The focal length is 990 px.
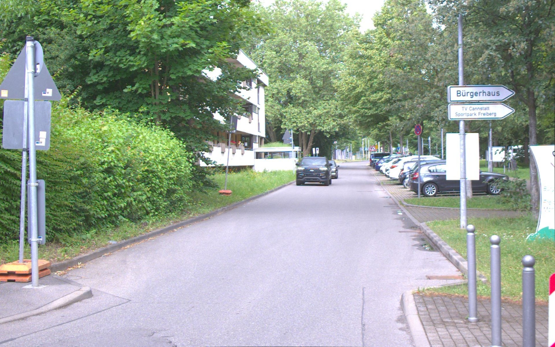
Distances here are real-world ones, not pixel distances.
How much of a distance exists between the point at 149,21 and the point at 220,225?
5692 mm

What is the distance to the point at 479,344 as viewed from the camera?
8.49m

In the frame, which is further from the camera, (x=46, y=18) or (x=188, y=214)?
(x=46, y=18)

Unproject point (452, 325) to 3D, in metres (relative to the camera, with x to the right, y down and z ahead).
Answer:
(1.68, 1.47, 9.43)

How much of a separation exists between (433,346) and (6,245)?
24.6 feet

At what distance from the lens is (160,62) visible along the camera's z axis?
2758cm

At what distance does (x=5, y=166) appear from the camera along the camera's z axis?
45.2 ft

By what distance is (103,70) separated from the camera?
94.4 ft

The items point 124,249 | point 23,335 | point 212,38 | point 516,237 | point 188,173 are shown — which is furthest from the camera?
point 212,38

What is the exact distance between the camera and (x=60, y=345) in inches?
343

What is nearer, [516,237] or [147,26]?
[516,237]

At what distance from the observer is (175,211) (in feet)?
79.0

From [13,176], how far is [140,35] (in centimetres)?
1236

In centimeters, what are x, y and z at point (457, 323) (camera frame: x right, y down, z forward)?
(175, 147, 956)

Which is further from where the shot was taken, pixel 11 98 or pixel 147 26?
pixel 147 26

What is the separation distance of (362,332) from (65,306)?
3.43m

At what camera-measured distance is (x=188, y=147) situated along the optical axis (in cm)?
2608

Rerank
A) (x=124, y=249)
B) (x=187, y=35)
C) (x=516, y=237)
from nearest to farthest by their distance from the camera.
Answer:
(x=124, y=249), (x=516, y=237), (x=187, y=35)

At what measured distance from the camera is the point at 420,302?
10644 mm

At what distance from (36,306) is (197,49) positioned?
16.1 metres

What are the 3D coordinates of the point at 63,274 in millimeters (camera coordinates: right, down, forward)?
(-2921, 1425, 13607)

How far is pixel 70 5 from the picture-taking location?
28.3 meters

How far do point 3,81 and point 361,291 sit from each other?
20.6 feet
